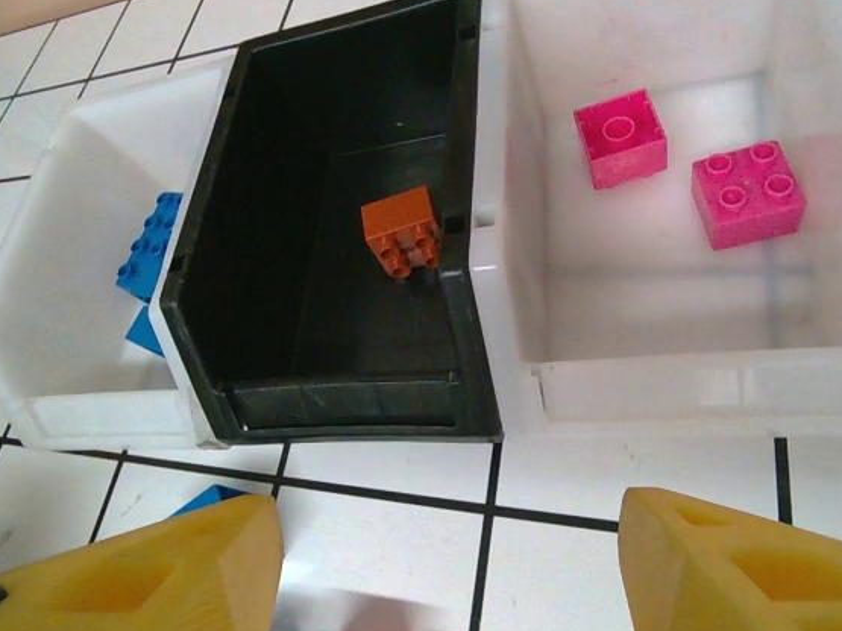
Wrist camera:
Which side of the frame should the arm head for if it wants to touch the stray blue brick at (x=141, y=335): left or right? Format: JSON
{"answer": "left"}

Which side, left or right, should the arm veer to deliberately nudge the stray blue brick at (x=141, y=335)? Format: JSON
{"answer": "left"}

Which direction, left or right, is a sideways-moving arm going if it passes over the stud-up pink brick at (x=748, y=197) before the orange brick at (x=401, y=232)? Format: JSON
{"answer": "left"}

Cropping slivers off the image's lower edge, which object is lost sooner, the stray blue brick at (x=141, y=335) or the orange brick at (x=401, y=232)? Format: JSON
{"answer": "the stray blue brick"}

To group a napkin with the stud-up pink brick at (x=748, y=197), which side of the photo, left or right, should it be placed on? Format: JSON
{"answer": "right"}

